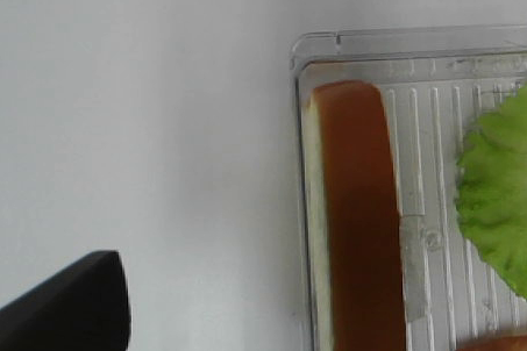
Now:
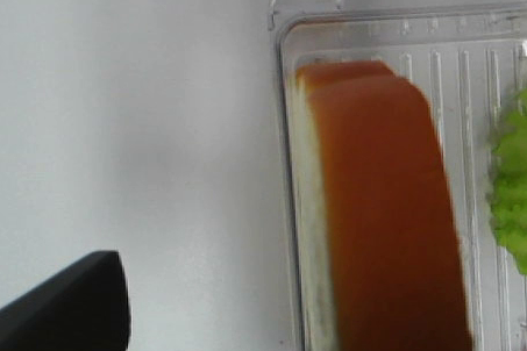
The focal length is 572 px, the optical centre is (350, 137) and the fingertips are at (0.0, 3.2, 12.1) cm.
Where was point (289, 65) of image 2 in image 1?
[304, 95]
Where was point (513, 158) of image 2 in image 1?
[473, 169]
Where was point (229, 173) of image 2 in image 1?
[258, 180]
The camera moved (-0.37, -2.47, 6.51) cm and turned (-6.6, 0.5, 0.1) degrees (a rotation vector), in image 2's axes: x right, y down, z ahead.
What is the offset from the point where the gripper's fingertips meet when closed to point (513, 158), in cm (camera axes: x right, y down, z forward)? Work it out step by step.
Same point in image 1: (473, 169)
Lens distortion: small
Without the rotation = (473, 169) rotated by (6.6, -0.5, -0.1) degrees = (468, 103)
Disparity in y = 103 - 158 = -55 px
Pixels from centre = 103 - 137 = -34 px
Depth = (focal length · move down - pixels from centre · move ahead) / disparity = (572 · (-2.47) - (-34) · 6.51) / (-55) = (-1412.84 - (-221.34)) / (-55) = -1191.5 / (-55) = 21.7 cm
Right of the camera = (x - centre x) · depth / focal length = (513 - 350) · 21.7 / 572 = 6.2 cm
Down from the camera = (y - centre y) · depth / focal length = (158 - 137) · 21.7 / 572 = 0.8 cm
From the fingertips = (right, down, depth) - fingertips = (6.2, 0.8, 21.7) - (0.0, 3.2, 12.1) = (6.2, -2.4, 9.6) cm
Between the fingers? no
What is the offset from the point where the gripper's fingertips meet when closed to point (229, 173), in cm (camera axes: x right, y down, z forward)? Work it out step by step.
Same point in image 1: (258, 180)
Lens distortion: small
Without the rotation = (258, 180) rotated by (6.6, -0.5, -0.1) degrees = (253, 114)
Disparity in y = 114 - 173 = -59 px
Pixels from centre = 114 - 137 = -23 px
Depth = (focal length · move down - pixels from centre · move ahead) / disparity = (572 · (-2.47) - (-23) · 6.51) / (-59) = (-1412.84 - (-149.73)) / (-59) = -1263.11 / (-59) = 21.4 cm
Right of the camera = (x - centre x) · depth / focal length = (229 - 350) · 21.4 / 572 = -4.5 cm
Down from the camera = (y - centre y) · depth / focal length = (173 - 137) · 21.4 / 572 = 1.3 cm
From the fingertips = (right, down, depth) - fingertips = (-4.5, 1.3, 21.4) - (0.0, 3.2, 12.1) = (-4.5, -1.9, 9.3) cm
Between the fingers? no
